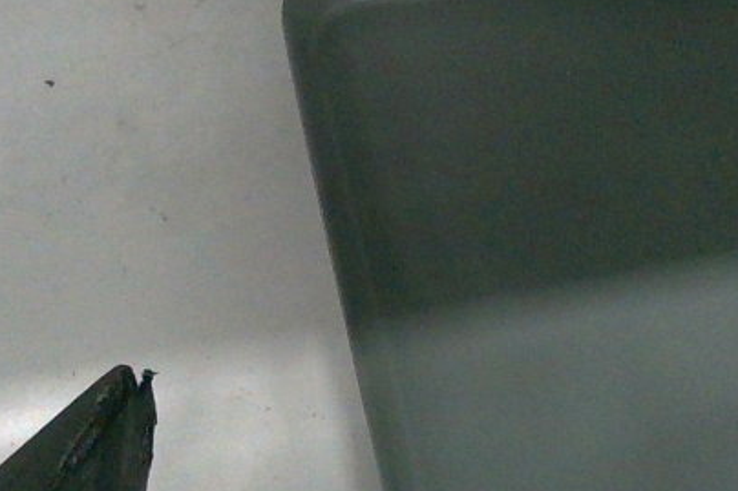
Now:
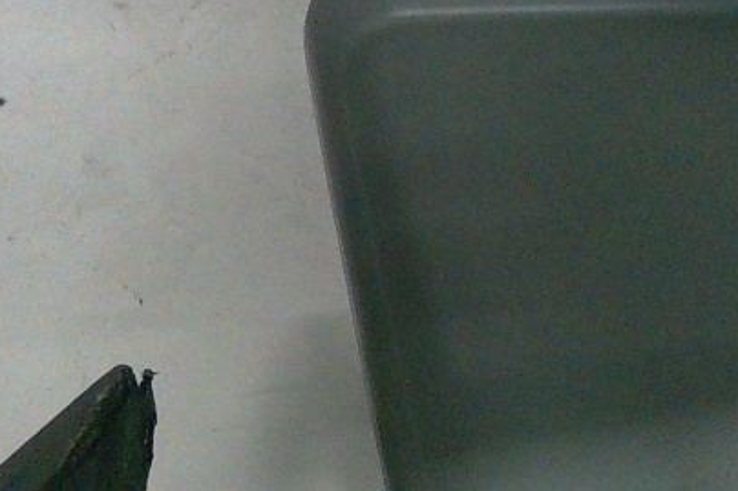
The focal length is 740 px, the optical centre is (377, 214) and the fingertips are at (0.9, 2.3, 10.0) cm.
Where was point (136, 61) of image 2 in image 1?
[153, 47]
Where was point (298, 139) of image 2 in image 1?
[284, 100]
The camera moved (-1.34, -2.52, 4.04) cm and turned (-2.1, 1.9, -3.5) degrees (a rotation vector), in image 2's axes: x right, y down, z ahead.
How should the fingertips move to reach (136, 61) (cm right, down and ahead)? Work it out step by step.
Match in image 1: (153, 47)
Lens distortion: small
Corrected for the turn = (153, 47) rotated by (2.1, -1.9, 3.5) degrees = (135, 2)
Parallax in y = 2 - 61 = -59 px
Pixels from centre = 2 - 214 = -212 px
Depth = (focal length * move down - pixels from centre * move ahead) / parallax = (740 * (-2.52) - (-212) * 4.04) / (-59) = (-1864.8 - (-856.48)) / (-59) = -1008.32 / (-59) = 17.1 cm
Right of the camera = (x - centre x) * depth / focal length = (136 - 377) * 17.1 / 740 = -5.6 cm
Down from the camera = (y - centre y) * depth / focal length = (61 - 214) * 17.1 / 740 = -3.5 cm
From the fingertips = (right, down, depth) - fingertips = (-5.6, -3.5, 17.1) - (0.9, 2.3, 10.0) = (-6.5, -5.8, 7.1) cm
Between the fingers? no
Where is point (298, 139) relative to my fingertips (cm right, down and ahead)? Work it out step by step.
Match in image 1: (284, 100)
Lens distortion: small
Corrected for the turn = (284, 100) rotated by (2.1, -1.9, 3.5) degrees = (266, 65)
Parallax in y = 65 - 139 = -74 px
Pixels from centre = 65 - 214 = -149 px
Depth = (focal length * move down - pixels from centre * move ahead) / parallax = (740 * (-2.52) - (-149) * 4.04) / (-74) = (-1864.8 - (-601.96)) / (-74) = -1262.84 / (-74) = 17.1 cm
Right of the camera = (x - centre x) * depth / focal length = (298 - 377) * 17.1 / 740 = -1.8 cm
Down from the camera = (y - centre y) * depth / focal length = (139 - 214) * 17.1 / 740 = -1.7 cm
From the fingertips = (right, down, depth) - fingertips = (-1.8, -1.7, 17.1) - (0.9, 2.3, 10.0) = (-2.7, -4.0, 7.1) cm
Between the fingers? no
